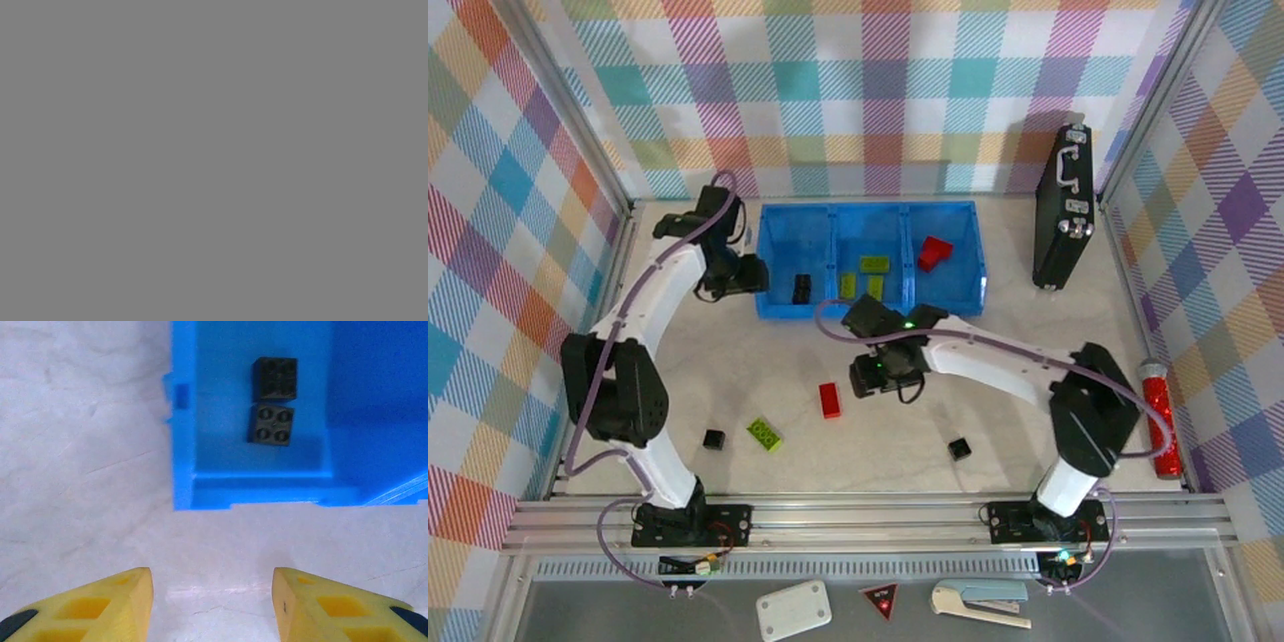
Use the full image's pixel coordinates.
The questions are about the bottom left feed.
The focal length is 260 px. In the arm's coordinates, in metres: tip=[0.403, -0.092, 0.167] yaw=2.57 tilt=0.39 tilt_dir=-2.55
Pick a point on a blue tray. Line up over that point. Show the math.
Blue tray: at (184, 454)
Going straight down, the gripper lands at: (185, 505)
Gap right in the picture ≈ -0.006 m
Gap up in the picture ≈ 0.045 m
Picture right, in the arm's axes = (cos(yaw), sin(yaw)) = (cos(2.57), sin(2.57)) = (-0.841, 0.541)
Picture up, in the arm's axes = (-sin(yaw), cos(yaw)) = (-0.541, -0.841)
Move = gap right * picture right + gap up * picture up = -0.006 * (-0.841, 0.541) + 0.045 * (-0.541, -0.841) = (-0.019, -0.041) m
Goal = tip + move = (0.403, -0.092) + (-0.019, -0.041) = (0.384, -0.133) m
Length of the move = sqrt((-0.019)^2 + (-0.041)^2) = 0.045 m
Already lined up (within 0.02 m)? 0.045 >= 0.02, so no
